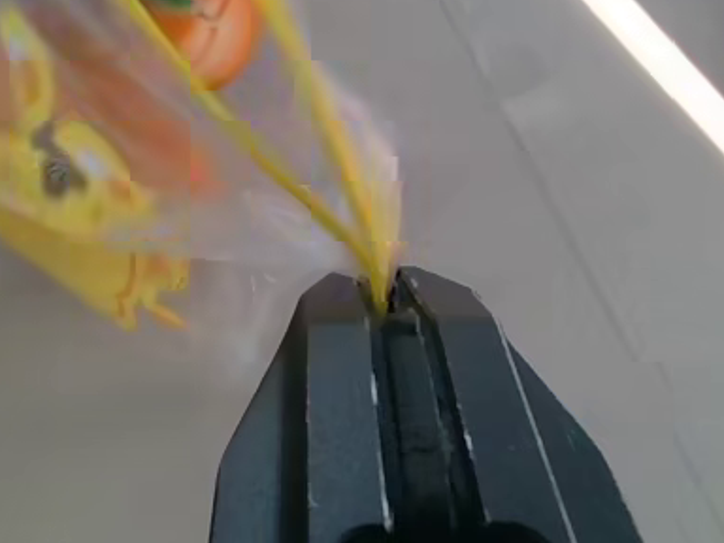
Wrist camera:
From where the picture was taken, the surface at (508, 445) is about 0.066 m away.
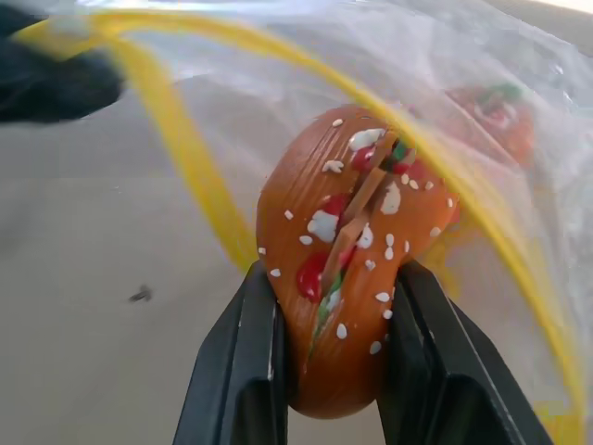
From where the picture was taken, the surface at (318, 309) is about 0.064 m away.
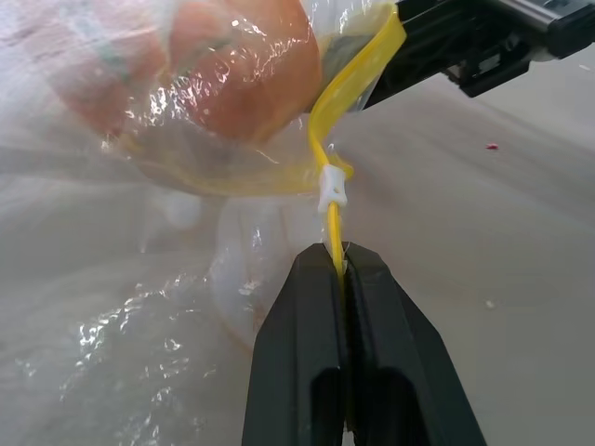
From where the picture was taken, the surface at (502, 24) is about 0.123 m away.
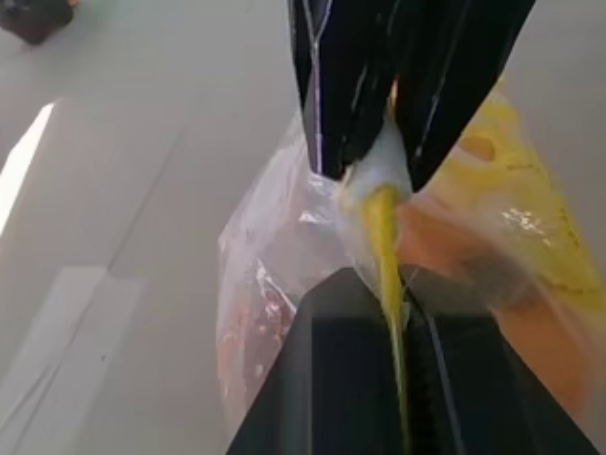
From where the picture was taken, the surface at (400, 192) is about 0.090 m away.
